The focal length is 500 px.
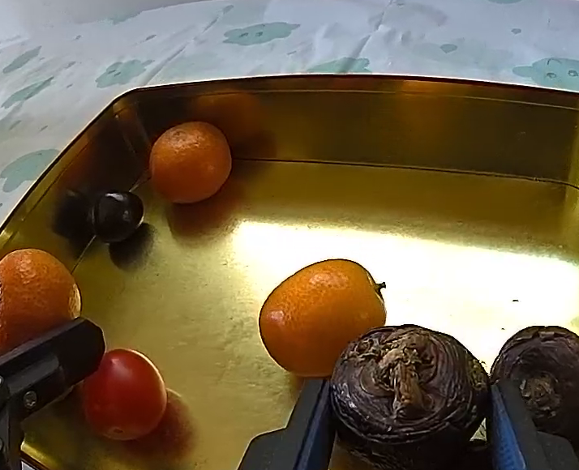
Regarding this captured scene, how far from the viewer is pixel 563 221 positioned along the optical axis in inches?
7.22

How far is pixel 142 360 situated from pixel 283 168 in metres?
0.12

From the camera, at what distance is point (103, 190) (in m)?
0.25

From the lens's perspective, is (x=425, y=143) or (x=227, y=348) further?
(x=425, y=143)

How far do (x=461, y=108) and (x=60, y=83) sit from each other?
40.8 cm

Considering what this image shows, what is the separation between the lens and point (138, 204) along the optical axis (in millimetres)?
241

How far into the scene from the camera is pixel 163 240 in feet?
0.78

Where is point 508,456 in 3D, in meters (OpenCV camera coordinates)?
(0.042, 0.045, 0.086)

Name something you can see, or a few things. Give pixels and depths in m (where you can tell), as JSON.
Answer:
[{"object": "red tomato", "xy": [124, 394], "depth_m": 0.153}, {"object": "dark brown water chestnut", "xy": [406, 398]}, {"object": "gold tray", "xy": [379, 99], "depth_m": 0.212}]

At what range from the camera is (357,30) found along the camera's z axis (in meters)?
0.35

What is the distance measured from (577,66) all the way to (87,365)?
0.31 metres

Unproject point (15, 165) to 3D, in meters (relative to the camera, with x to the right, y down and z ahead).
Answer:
(-0.221, -0.056, 0.352)

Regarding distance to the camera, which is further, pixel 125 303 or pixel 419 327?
pixel 125 303

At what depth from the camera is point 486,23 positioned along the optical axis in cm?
32.4

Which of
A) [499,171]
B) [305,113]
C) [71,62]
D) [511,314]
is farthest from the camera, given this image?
[71,62]

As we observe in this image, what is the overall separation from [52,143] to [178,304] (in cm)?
22.7

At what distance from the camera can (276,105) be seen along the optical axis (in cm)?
23.4

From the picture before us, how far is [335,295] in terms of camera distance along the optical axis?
151 mm
